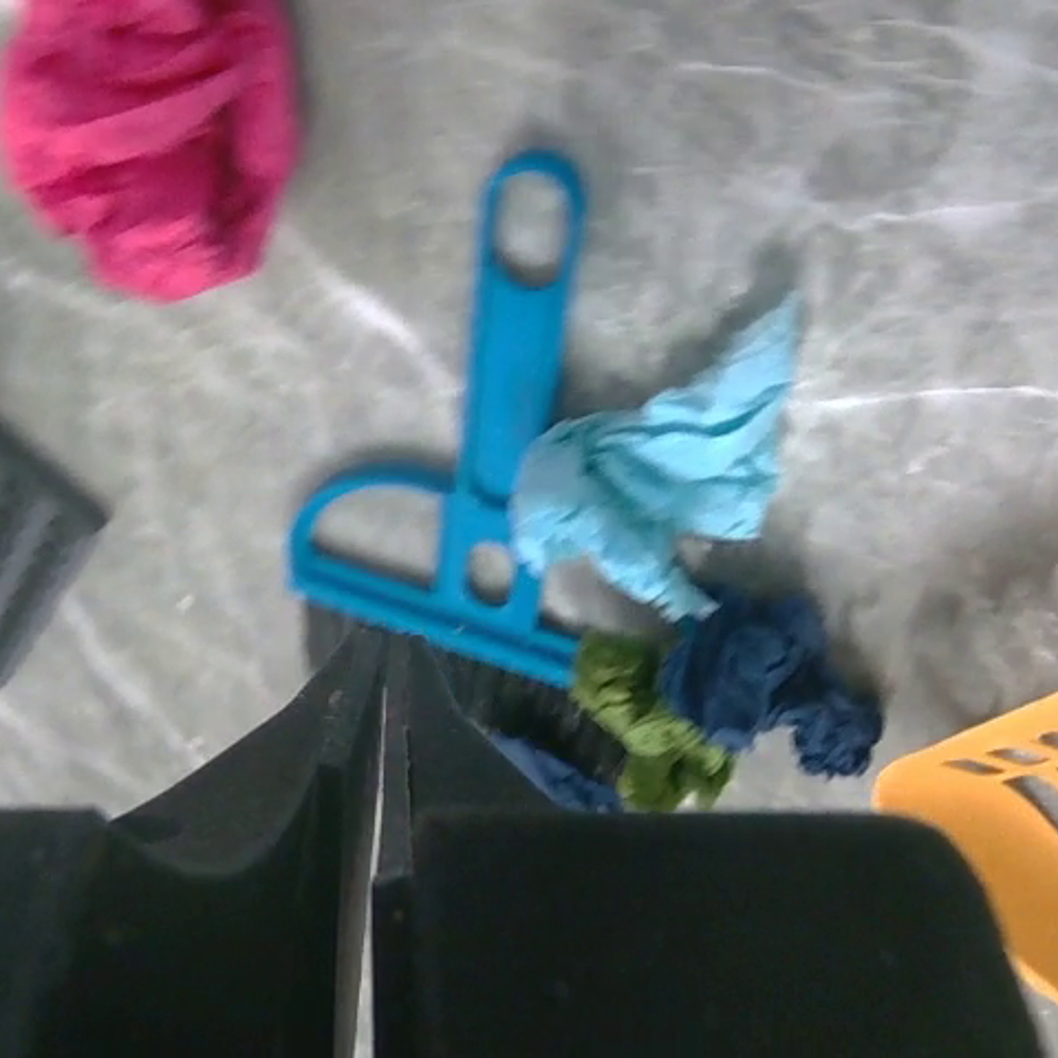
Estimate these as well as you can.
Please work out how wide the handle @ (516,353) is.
17 millimeters
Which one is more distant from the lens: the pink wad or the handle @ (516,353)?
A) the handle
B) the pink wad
A) the handle
